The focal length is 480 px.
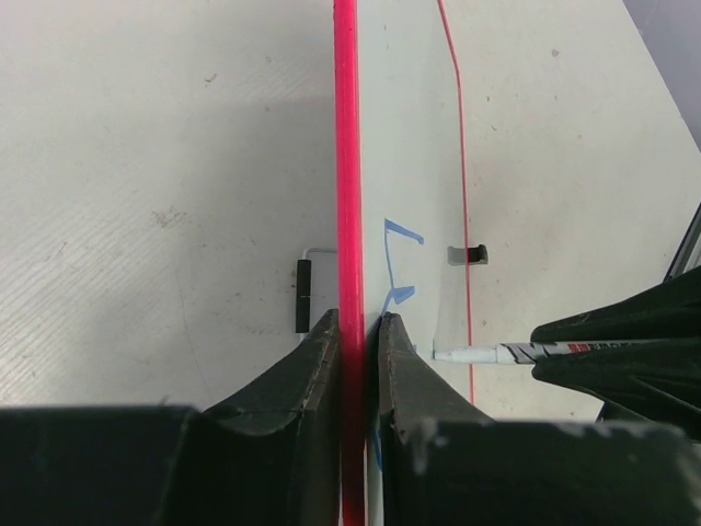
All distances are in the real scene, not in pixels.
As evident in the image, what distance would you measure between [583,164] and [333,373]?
0.52 metres

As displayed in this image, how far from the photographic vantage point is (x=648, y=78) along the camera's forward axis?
1.994ft

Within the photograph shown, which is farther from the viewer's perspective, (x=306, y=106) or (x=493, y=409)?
(x=493, y=409)

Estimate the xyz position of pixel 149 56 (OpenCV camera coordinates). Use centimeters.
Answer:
(-13.1, -13.5, 31.8)

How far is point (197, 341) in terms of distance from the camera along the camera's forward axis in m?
0.32

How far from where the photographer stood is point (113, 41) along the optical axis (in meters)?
0.31

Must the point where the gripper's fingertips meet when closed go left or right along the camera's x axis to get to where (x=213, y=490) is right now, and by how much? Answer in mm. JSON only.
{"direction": "left", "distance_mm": 16}

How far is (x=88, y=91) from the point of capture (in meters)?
0.30

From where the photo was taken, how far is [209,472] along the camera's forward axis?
0.135ft

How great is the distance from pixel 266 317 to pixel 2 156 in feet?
0.59

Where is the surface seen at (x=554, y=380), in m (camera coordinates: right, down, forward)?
(0.090, 0.052, 0.203)

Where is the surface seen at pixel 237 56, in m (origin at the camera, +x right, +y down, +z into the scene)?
(-0.081, -0.148, 0.345)

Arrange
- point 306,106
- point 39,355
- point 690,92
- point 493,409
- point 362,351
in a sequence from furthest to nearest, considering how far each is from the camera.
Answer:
point 690,92
point 493,409
point 306,106
point 39,355
point 362,351

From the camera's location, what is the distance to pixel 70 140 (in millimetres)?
292

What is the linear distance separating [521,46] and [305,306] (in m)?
0.37

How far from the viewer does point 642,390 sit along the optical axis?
0.19 meters

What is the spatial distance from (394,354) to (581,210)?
487 millimetres

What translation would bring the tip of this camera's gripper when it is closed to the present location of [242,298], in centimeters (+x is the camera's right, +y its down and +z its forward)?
(-7.8, 0.6, 18.3)

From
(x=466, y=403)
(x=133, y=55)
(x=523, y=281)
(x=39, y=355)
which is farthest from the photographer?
(x=523, y=281)

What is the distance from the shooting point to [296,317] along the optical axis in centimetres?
34.9

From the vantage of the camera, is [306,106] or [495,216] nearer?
[306,106]

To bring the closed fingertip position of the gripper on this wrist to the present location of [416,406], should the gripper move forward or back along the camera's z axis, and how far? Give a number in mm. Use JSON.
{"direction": "back", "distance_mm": 73}

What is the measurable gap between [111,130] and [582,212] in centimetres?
46.1

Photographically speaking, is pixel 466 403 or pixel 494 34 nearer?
pixel 466 403

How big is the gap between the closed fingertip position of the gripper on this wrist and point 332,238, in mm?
223

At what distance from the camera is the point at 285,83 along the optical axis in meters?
0.36

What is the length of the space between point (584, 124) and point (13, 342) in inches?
22.24
